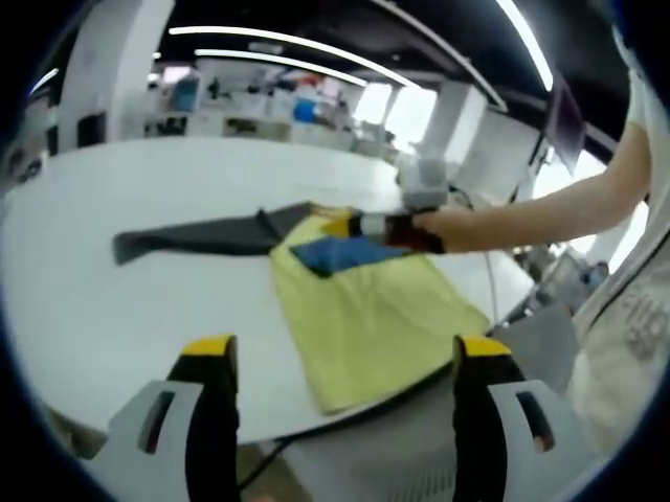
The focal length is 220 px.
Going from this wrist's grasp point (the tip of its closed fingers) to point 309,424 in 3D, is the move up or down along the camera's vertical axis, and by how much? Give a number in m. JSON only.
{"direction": "down", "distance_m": 0.130}

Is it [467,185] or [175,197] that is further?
[467,185]

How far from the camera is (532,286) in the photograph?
596mm

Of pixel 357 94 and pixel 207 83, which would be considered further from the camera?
pixel 357 94

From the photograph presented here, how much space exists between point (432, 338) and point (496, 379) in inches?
10.74

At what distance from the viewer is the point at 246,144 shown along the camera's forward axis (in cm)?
88.2

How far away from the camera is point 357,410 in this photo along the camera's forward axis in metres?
0.193

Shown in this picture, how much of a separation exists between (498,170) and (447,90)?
214.7cm

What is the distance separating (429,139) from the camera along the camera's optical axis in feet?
13.991

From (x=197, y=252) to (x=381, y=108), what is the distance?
26.117 feet

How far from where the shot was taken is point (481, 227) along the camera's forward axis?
25.5cm

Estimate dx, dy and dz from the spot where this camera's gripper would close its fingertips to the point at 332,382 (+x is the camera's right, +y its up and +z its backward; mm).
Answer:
(-10, -103, -90)

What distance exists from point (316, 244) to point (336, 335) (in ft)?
0.628

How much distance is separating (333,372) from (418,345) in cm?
13.8

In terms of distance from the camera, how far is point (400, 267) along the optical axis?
442 millimetres

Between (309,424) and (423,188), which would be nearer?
(309,424)

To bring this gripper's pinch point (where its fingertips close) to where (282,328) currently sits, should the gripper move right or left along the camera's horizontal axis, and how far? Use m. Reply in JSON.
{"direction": "left", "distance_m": 0.074}

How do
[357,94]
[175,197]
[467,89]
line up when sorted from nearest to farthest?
[175,197]
[467,89]
[357,94]

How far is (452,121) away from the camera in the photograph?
366.7cm

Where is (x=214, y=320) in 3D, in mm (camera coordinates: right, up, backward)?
(-159, -93, -229)

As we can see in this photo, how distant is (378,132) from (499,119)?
3944mm

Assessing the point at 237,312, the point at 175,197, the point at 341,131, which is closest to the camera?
the point at 237,312

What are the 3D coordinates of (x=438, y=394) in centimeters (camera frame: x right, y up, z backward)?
(12.7, -20.3, -23.0)

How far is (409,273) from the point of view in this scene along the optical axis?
1.424 feet

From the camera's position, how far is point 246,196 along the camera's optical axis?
498 mm

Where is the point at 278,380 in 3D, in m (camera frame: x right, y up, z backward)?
(-0.070, -0.145, -0.200)

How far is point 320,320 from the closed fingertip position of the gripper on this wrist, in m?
0.168
